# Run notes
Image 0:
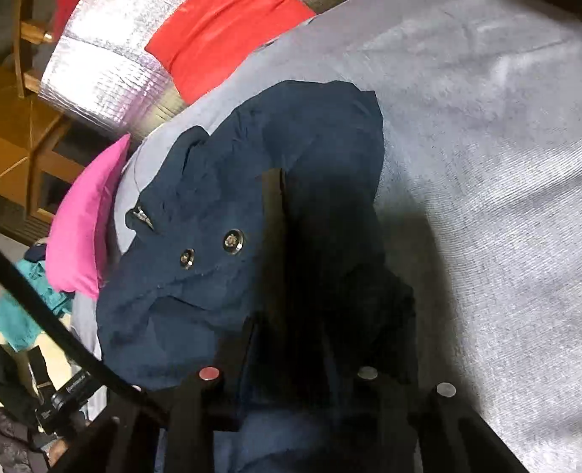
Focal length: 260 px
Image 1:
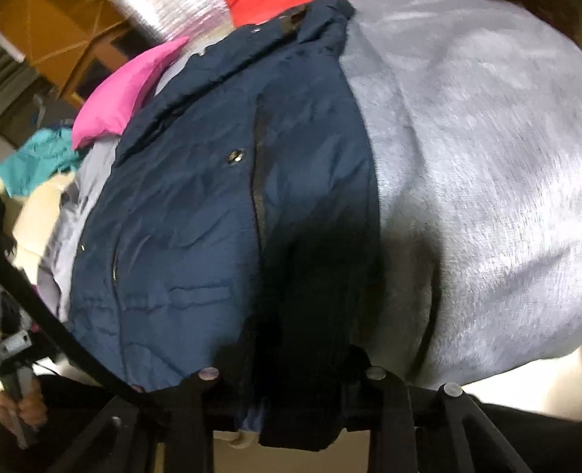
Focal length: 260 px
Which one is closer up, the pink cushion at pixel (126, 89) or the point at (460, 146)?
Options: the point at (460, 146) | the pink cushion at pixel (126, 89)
the point at (460, 146)
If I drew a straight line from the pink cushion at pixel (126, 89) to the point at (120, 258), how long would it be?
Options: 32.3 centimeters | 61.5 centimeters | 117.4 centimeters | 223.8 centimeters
61.5 centimeters
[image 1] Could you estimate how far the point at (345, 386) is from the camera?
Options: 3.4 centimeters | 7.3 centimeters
7.3 centimeters
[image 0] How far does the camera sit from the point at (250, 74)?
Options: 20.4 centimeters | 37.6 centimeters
37.6 centimeters
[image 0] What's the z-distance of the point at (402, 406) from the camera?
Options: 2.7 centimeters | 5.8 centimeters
5.8 centimeters
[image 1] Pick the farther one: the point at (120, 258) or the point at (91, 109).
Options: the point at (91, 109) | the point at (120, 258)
the point at (91, 109)
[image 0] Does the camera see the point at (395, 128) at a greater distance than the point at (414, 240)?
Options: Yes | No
Yes
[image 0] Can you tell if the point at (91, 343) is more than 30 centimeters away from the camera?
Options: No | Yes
Yes
